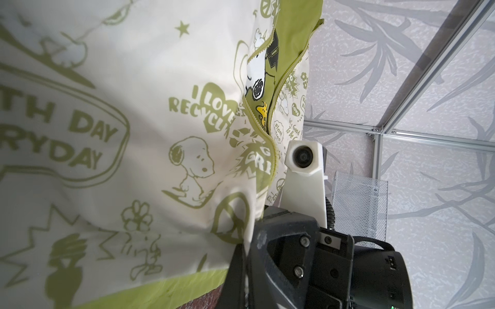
Q1. how far from the zipper at 272,106 are the gripper tips right now
(Unit: cm) No need to be exact.
A1. It measures 28 centimeters.

